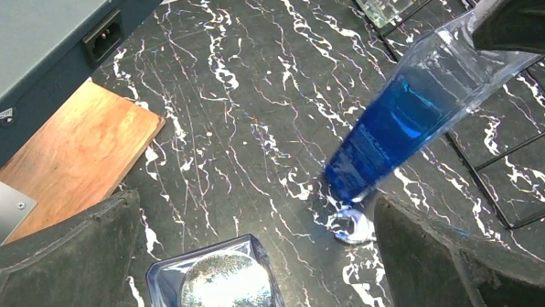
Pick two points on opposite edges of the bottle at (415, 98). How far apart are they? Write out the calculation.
Actual span ≈ 5.9 cm
Edges: (394, 71), (441, 132)
Span in pixels = √((441 - 394)² + (132 - 71)²) = 77 px
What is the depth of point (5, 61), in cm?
19.2
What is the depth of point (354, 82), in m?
0.591
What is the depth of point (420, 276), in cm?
10.9
